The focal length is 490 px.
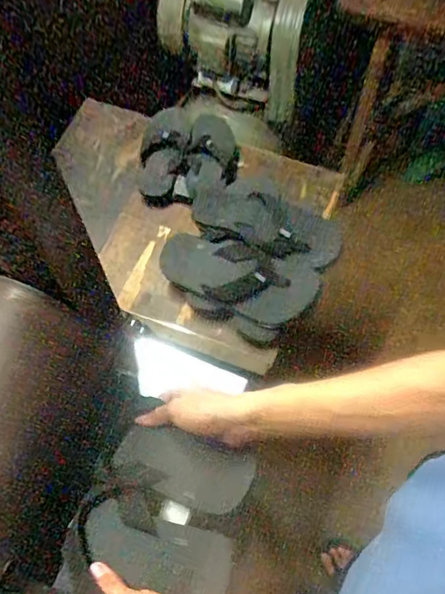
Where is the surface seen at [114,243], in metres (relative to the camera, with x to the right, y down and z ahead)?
(-0.221, -0.093, 1.061)

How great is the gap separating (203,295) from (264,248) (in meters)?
0.139

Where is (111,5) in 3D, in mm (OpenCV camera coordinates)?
(-269, -681, 1408)

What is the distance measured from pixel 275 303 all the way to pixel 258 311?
0.107 ft

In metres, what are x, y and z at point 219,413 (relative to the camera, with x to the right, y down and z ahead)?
(-0.004, 0.124, 0.489)

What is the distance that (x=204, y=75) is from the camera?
4.830 feet

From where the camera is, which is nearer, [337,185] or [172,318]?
[172,318]

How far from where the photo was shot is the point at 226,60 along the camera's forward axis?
1.452 metres

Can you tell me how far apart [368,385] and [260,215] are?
22.51 inches

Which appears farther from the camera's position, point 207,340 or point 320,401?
point 207,340

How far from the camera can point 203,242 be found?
37.15 inches

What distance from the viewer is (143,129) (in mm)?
1194

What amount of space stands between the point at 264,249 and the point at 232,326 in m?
0.147

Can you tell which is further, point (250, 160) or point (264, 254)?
point (250, 160)

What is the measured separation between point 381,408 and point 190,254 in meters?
0.574

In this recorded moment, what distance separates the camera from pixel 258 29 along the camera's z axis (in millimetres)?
1402

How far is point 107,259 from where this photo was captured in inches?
41.40

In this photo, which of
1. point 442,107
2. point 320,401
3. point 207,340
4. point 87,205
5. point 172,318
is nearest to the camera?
point 320,401

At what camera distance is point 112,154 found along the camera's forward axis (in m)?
1.147

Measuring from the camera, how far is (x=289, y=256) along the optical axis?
913 millimetres

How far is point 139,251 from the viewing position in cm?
106.3

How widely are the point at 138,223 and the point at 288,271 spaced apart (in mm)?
352

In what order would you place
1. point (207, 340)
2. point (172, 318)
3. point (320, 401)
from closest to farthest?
1. point (320, 401)
2. point (207, 340)
3. point (172, 318)
